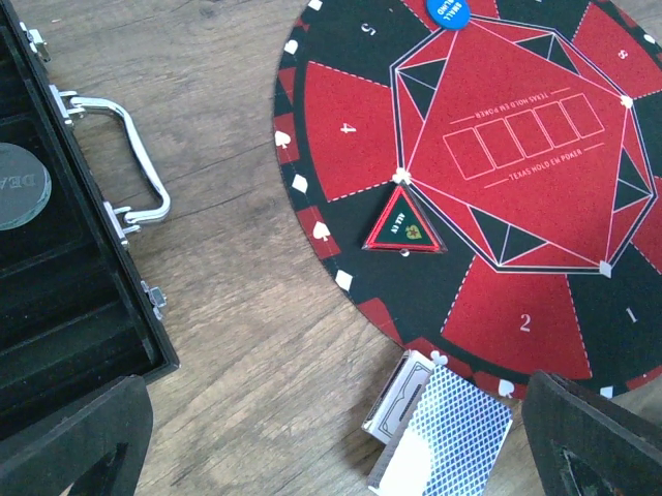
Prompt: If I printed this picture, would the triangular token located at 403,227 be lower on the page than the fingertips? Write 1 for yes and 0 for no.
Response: 0

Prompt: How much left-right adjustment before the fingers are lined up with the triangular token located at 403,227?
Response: right 0.05 meters

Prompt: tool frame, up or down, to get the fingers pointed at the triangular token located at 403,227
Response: down

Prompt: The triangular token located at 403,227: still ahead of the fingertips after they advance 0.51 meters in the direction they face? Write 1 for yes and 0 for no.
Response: 0

